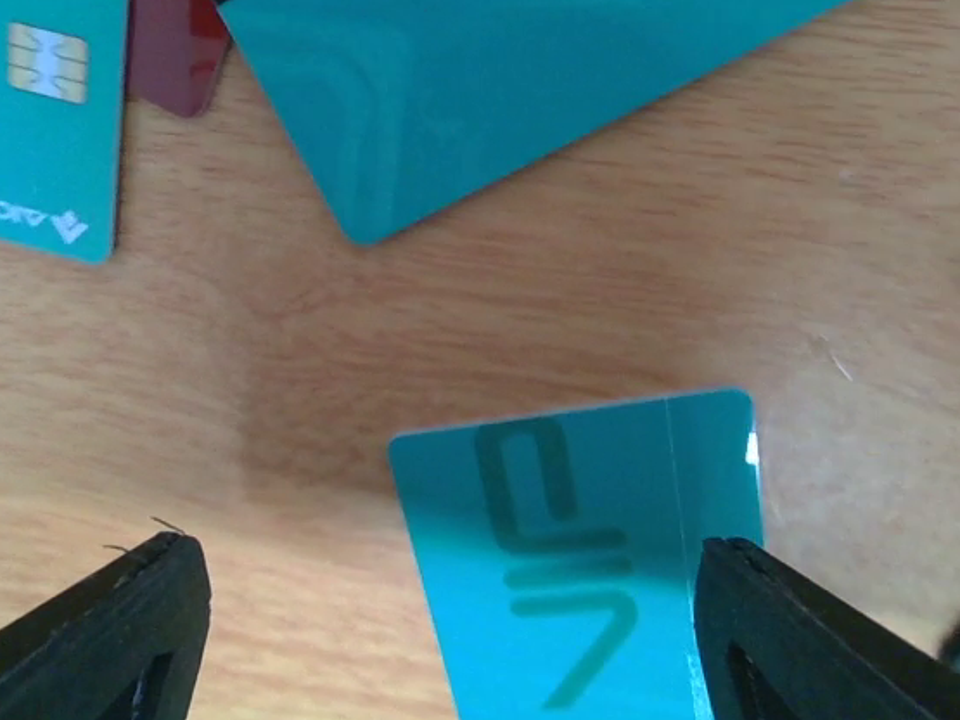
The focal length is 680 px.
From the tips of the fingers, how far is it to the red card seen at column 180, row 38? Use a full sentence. Measured from the fingertips, the red card seen at column 180, row 38 is 8.1cm away.
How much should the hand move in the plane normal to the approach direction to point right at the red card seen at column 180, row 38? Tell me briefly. You'd move 3.6cm to the left and 6.9cm up.
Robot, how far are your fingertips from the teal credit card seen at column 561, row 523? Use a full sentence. The distance separating the teal credit card seen at column 561, row 523 from the fingertips is 2.0cm.
